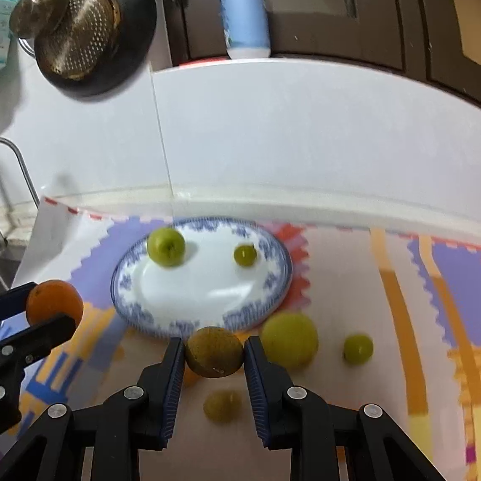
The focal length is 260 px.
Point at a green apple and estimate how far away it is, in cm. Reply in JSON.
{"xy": [164, 241], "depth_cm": 30.8}
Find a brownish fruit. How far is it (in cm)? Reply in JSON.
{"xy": [213, 353], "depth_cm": 11.5}
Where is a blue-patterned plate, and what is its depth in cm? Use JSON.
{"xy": [209, 290], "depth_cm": 29.1}
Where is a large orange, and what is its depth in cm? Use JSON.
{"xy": [52, 296], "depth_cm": 13.6}
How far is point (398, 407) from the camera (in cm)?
15.9
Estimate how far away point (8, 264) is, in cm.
44.6
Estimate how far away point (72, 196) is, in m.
0.454
